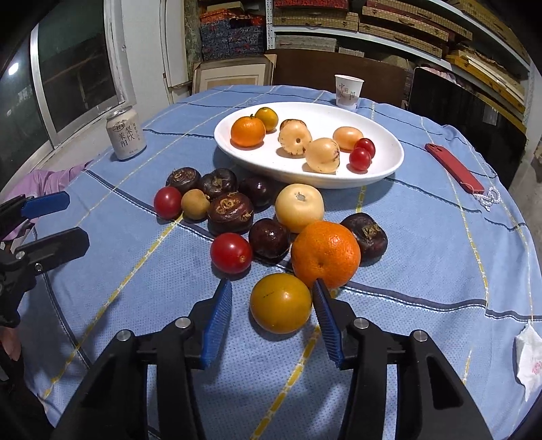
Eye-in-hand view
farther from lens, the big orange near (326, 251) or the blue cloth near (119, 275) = the blue cloth
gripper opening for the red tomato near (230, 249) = 1.2 inches
